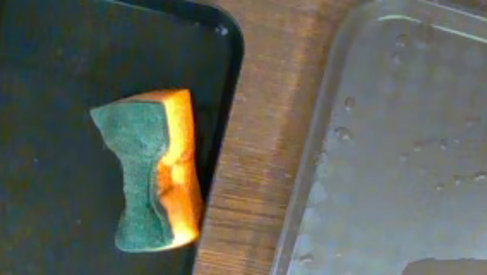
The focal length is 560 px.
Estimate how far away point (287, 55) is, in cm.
37.0
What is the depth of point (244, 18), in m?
0.37
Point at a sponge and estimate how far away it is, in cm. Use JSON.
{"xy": [146, 124], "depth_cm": 32.4}
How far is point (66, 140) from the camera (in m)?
0.36
